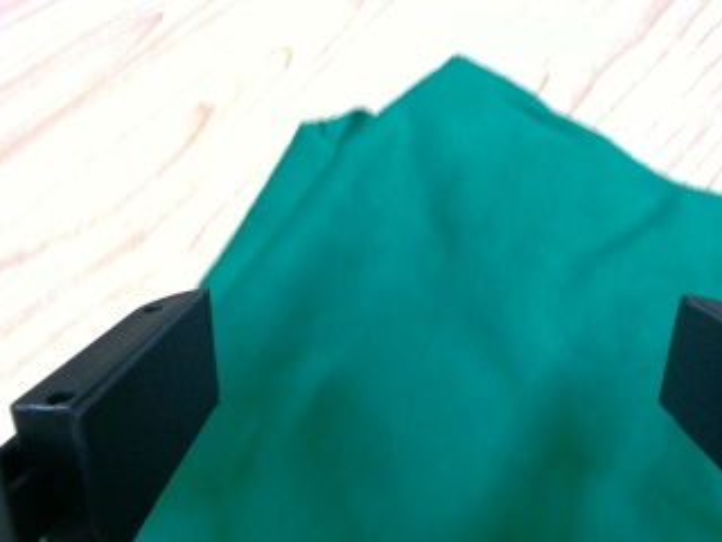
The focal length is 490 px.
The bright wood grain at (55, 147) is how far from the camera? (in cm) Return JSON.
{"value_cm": 18.8}
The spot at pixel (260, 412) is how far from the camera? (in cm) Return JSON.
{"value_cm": 13.2}
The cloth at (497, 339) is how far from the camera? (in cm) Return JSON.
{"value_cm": 12.7}
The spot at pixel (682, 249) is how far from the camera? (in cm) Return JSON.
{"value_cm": 13.5}
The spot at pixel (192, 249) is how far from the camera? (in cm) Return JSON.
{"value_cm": 16.0}
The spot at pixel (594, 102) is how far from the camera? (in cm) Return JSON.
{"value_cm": 17.3}
